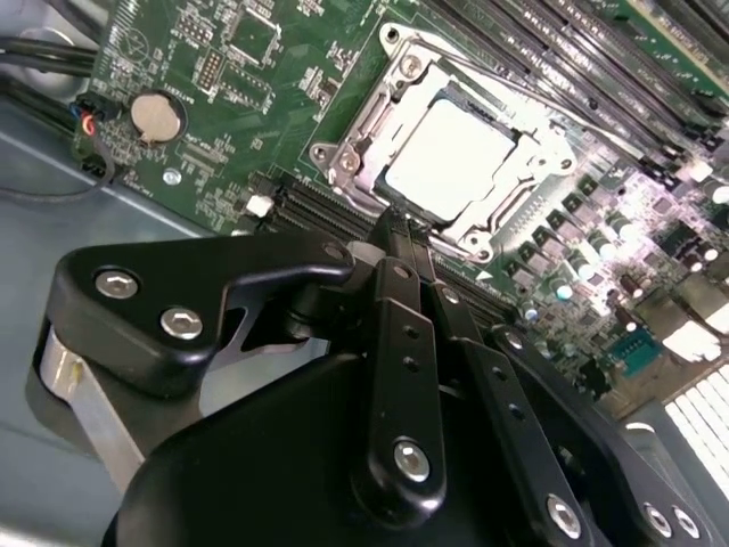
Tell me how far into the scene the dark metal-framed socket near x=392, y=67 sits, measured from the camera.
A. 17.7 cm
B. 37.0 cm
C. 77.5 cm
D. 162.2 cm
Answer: A
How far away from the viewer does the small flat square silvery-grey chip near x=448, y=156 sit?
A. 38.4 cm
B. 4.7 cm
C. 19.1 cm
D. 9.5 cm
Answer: C
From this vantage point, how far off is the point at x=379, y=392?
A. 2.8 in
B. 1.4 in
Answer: A
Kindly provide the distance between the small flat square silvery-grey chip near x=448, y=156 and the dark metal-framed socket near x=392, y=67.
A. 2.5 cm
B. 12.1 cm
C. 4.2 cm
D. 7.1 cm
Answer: C
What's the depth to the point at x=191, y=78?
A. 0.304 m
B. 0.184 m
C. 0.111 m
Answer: B
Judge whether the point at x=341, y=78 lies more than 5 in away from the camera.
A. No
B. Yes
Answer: B
